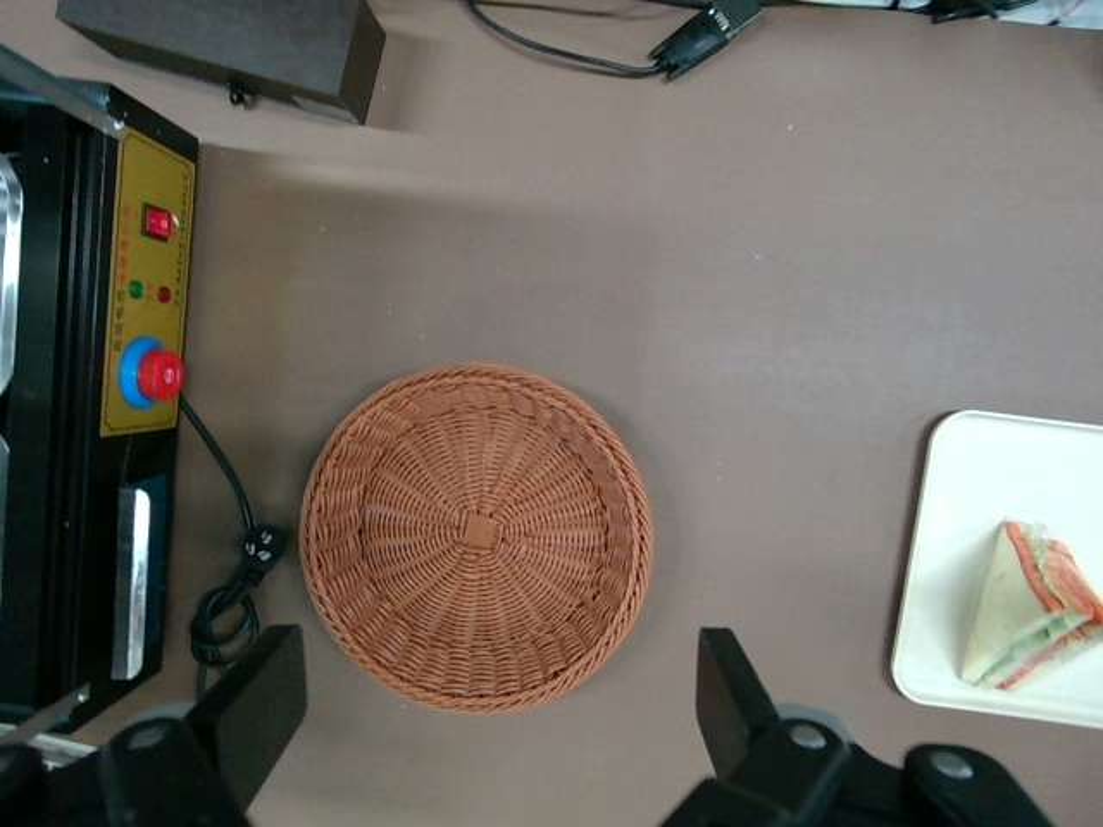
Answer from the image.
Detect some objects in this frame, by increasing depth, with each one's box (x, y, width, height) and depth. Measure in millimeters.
1. dark gray box: [57, 0, 327, 124]; 511 mm
2. sandwich: [960, 520, 143, 169]; 543 mm
3. black cable connector: [650, 0, 112, 79]; 548 mm
4. white square plate: [893, 410, 210, 319]; 582 mm
5. black power plug: [241, 524, 45, 57]; 583 mm
6. round wicker basket: [300, 364, 353, 349]; 586 mm
7. black cable connector: [178, 396, 110, 304]; 616 mm

